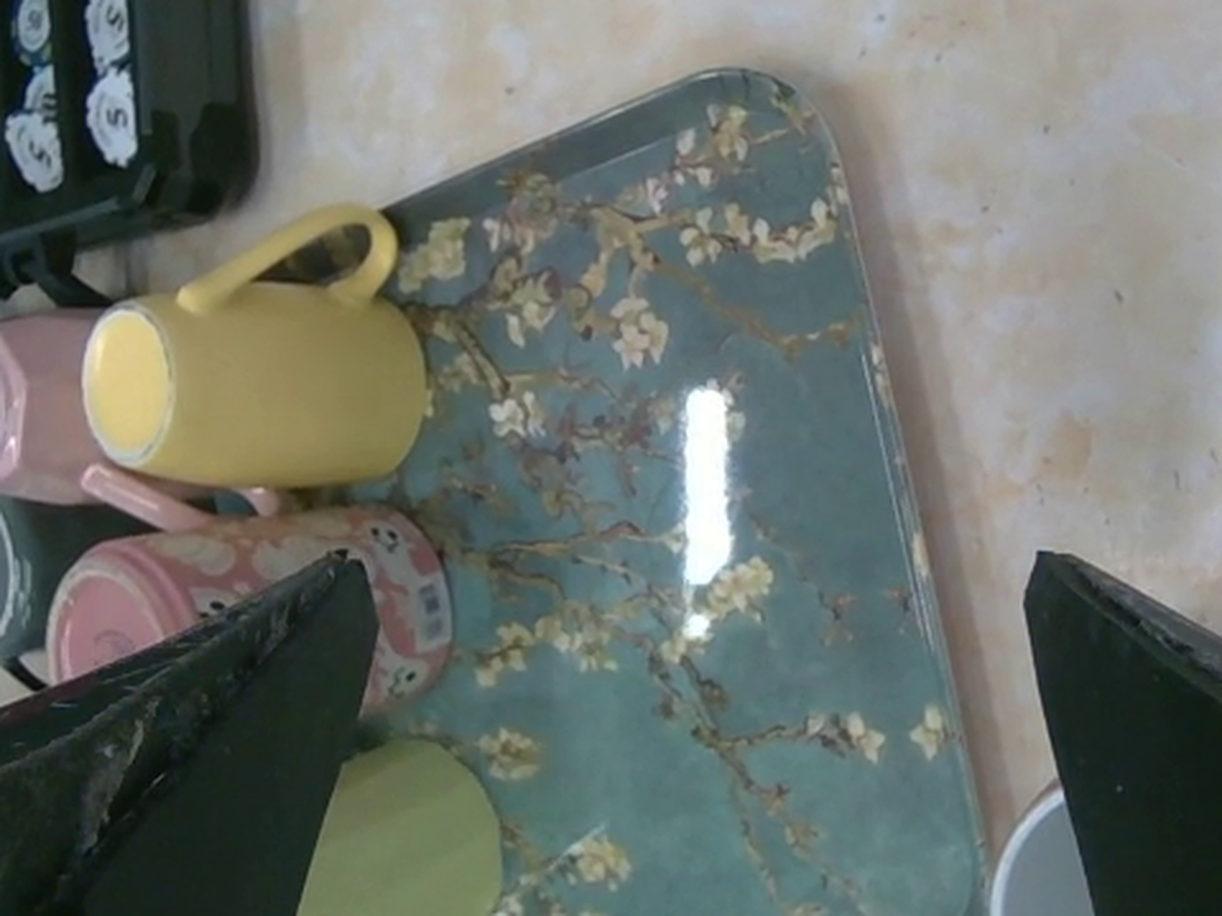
What's the span of the yellow mug at column 251, row 378 along its longest direction? Reply in plain English.
The actual length of the yellow mug at column 251, row 378 is close to 11.8 centimetres.
What's the minimum gripper opening that fits around the yellow mug at column 251, row 378? Reply in plain English.
From the image, the width of the yellow mug at column 251, row 378 is estimated at 8.4 centimetres.
What's the spatial distance between the tray at column 692, row 708 and the yellow mug at column 251, row 378? Reply in plain English.
The tray at column 692, row 708 and the yellow mug at column 251, row 378 are 19.3 centimetres apart.
What's the z-distance of the yellow mug at column 251, row 378 from the camera? Reply in plain English.
From where the picture was taken, the yellow mug at column 251, row 378 is about 38.4 centimetres away.
